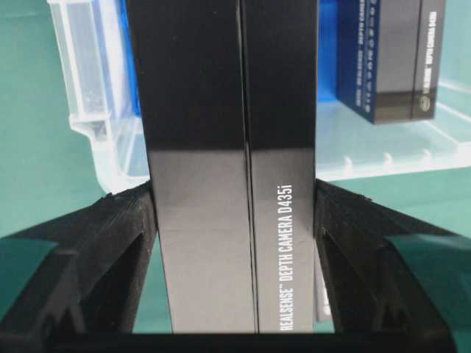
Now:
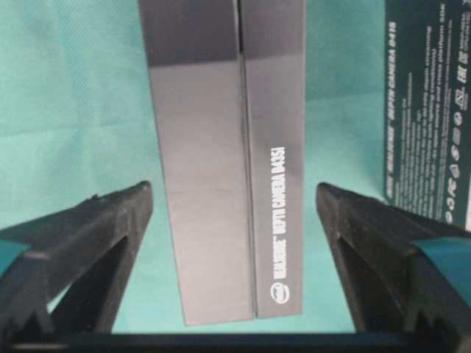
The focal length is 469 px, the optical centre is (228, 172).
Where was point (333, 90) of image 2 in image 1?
hidden
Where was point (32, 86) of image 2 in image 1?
hidden
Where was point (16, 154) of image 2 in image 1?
hidden
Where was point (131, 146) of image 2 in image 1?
hidden
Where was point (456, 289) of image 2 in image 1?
on the gripper
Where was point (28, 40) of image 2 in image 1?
hidden
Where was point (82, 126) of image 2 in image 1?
hidden
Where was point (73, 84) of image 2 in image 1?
hidden
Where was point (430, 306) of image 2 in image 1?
on the gripper
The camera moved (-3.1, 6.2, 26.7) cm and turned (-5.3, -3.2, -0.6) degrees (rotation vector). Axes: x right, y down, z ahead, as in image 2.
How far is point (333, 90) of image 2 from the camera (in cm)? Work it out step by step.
Match in image 1: hidden, so can't triangulate
Depth ≈ 24.9 cm
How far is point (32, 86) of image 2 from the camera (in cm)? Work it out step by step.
Match in image 1: hidden, so can't triangulate
Depth ≈ 23.2 cm
